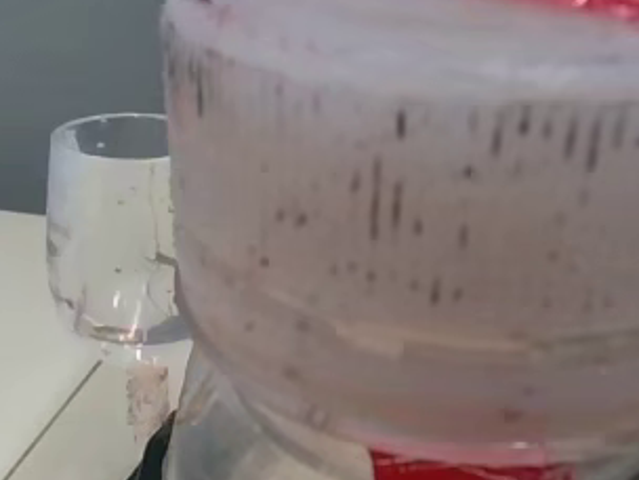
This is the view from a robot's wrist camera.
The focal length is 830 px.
How far does the surface at [87, 297] lie from the point of view of this shot?
0.292 m
What is the Euclidean distance between the surface at [66, 163] and the surface at [633, 186]?
0.244 m
Of the surface at [80, 297] and the surface at [593, 133], which sits deeper in the scene?
the surface at [80, 297]
how far away is the surface at [66, 163] from the camera in this shot
0.280 m
Kindly provide the distance between the surface at [87, 297] and the surface at [80, 297].
0.002 m
What's the distance to the surface at [633, 186] from the camera position?
0.063 m
Work out how far the surface at [45, 382] is from the camera's viewpoint.
0.429 m
